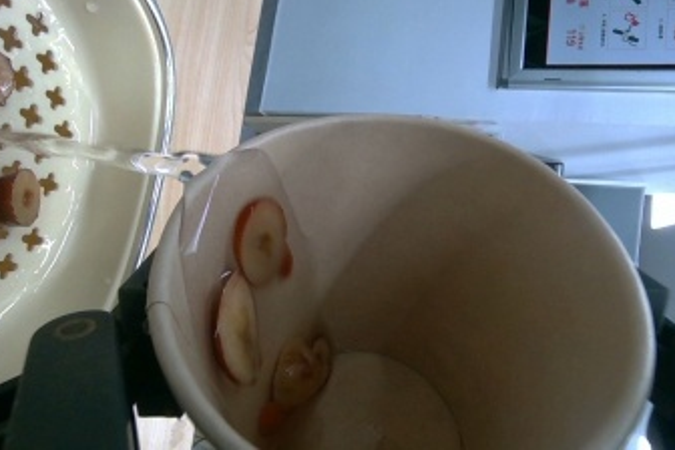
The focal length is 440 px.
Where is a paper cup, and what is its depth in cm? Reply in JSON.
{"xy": [471, 270], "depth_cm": 10.6}
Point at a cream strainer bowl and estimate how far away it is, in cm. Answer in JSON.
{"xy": [99, 169], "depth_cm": 15.5}
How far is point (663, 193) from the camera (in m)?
1.923
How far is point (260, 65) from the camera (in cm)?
166.2
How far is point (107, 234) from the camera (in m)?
0.151
